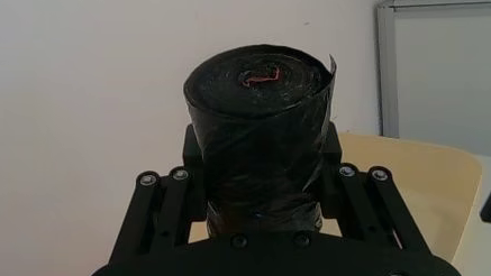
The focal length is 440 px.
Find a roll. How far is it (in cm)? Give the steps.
Pixel: (257, 107)
Opposite edges: (198, 141), (325, 136)
Size in the image = sqrt((325 - 198)^2 + (141 - 136)^2) = 127 px
Actual size: about 4.4 cm
Distance = focal length * actual size / size in the image = 440 * 4.4 / 127 = 15.2 cm
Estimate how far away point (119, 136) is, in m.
0.394
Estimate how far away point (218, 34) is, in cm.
48.2
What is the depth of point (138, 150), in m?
0.415
